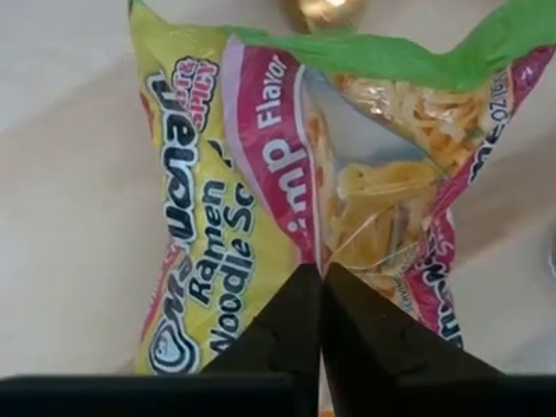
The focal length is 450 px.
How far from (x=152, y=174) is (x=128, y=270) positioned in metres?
0.038

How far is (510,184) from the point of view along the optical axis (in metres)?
0.173

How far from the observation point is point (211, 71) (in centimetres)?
12.0

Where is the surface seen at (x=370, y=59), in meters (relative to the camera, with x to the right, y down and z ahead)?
(0.025, -0.041, 0.122)

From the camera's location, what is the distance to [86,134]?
6.50 inches

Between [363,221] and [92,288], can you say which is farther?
[92,288]

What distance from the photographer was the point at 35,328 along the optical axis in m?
0.173

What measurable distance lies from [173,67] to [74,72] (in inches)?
2.40

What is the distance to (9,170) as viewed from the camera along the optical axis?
0.543 feet

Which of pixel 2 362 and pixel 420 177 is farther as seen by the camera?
pixel 2 362

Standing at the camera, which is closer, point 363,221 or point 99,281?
point 363,221

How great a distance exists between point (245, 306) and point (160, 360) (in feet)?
0.102

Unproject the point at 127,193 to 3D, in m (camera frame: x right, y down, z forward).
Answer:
(-0.056, -0.005, 0.168)

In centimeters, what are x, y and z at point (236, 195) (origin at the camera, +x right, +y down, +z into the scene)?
(-1.1, -0.3, 11.9)

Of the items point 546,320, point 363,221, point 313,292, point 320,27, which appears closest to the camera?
point 313,292

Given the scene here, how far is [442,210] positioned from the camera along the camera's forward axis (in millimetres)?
119

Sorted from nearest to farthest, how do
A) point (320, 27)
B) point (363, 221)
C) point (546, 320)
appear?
point (363, 221) → point (320, 27) → point (546, 320)

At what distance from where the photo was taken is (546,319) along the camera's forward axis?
0.180m

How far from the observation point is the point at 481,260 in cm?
17.6

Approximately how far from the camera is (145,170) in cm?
16.7

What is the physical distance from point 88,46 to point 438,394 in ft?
0.536

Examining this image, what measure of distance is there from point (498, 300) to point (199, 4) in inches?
6.36

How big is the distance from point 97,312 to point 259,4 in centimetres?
13.0
